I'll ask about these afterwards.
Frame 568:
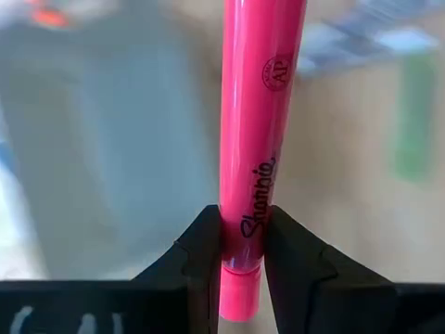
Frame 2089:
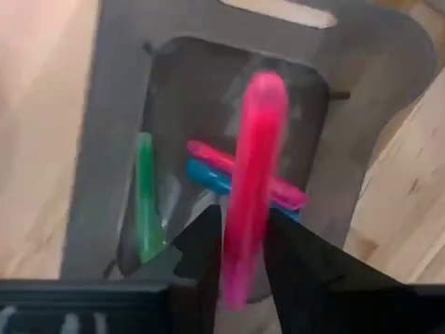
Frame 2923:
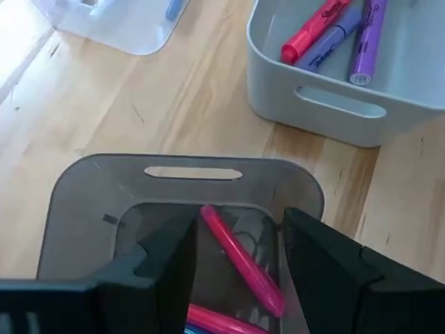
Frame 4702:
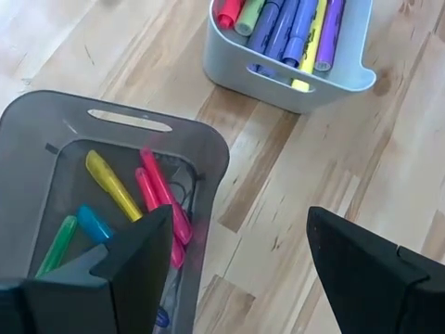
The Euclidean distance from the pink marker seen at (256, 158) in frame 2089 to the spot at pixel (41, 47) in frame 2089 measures 7.0 inches.
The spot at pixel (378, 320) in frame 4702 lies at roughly 2.7 inches from the camera.
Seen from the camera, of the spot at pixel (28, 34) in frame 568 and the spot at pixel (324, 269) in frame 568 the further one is the spot at pixel (28, 34) in frame 568.
